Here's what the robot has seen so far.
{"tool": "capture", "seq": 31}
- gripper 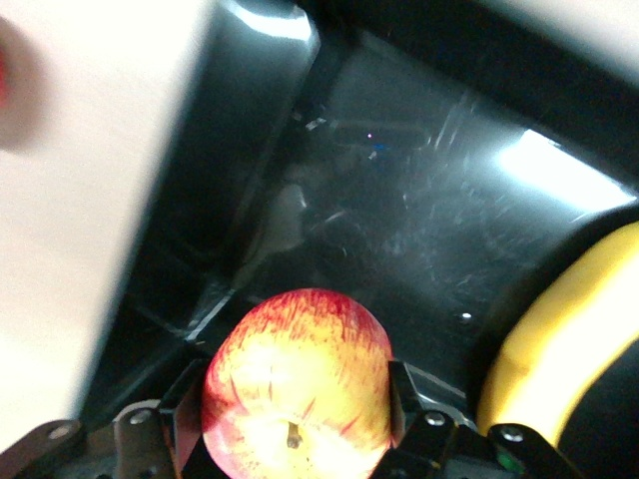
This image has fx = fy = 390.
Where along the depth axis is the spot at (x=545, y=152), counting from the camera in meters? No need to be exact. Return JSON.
{"answer_m": 0.20}
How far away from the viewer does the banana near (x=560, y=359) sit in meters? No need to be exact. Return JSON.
{"answer_m": 0.19}
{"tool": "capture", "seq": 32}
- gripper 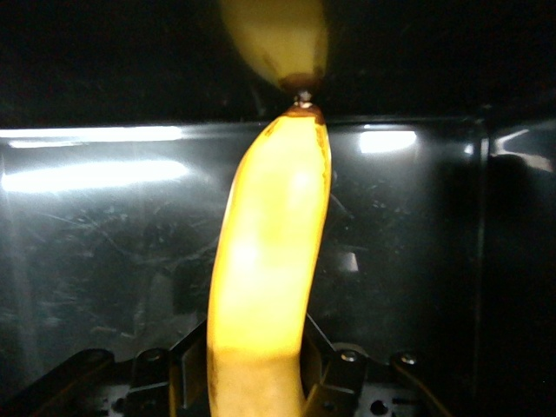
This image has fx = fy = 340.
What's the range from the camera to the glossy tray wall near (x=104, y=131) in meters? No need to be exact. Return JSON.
{"answer_m": 0.15}
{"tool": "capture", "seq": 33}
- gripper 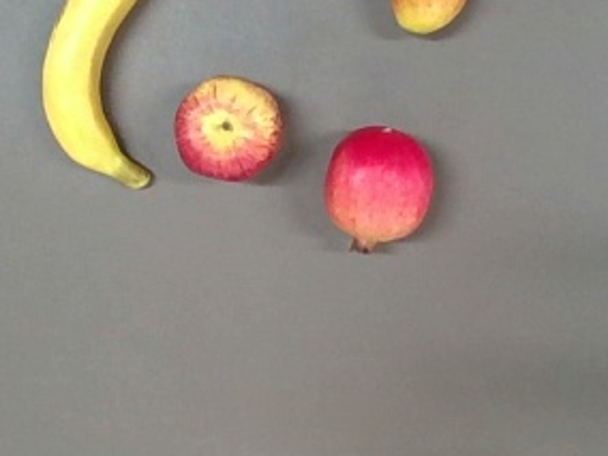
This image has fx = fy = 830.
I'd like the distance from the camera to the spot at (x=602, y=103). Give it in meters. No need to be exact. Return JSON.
{"answer_m": 0.60}
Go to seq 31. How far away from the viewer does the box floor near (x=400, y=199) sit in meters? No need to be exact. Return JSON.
{"answer_m": 0.22}
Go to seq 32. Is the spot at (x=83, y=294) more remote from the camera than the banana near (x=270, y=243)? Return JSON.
{"answer": true}
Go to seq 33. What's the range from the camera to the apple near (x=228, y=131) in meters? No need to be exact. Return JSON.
{"answer_m": 0.56}
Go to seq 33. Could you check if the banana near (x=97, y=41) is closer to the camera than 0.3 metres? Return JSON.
{"answer": false}
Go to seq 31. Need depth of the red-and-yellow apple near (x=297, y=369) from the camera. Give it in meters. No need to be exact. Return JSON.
{"answer_m": 0.12}
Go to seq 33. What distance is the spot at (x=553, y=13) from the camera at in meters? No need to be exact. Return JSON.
{"answer_m": 0.59}
